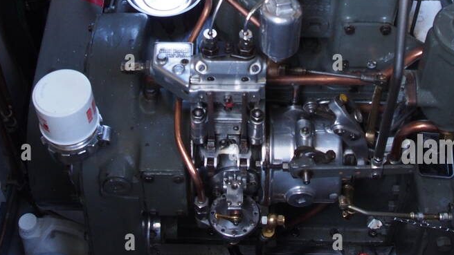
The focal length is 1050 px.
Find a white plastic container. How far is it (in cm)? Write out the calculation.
Pixel: (66, 108)
Opposite edges: (55, 70), (75, 144)
Span in pixels = sqrt((75 - 55)**2 + (144 - 70)**2) = 77 px
Real span ~ 12.3 cm
Distance = focal length * real span / span in pixels = 1050 * 12.3 / 77 = 167.7 cm
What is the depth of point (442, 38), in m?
1.674
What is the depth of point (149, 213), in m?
1.857
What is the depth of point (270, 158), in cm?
180.2
